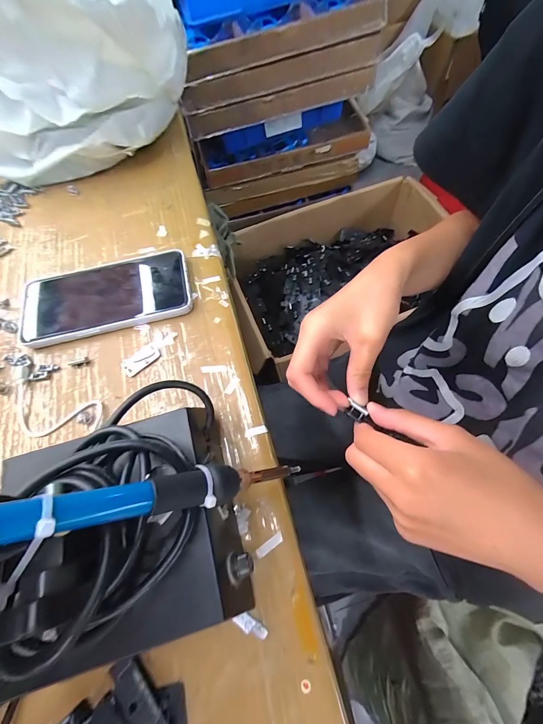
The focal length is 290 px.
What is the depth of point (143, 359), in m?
0.269
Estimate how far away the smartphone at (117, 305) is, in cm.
29.8
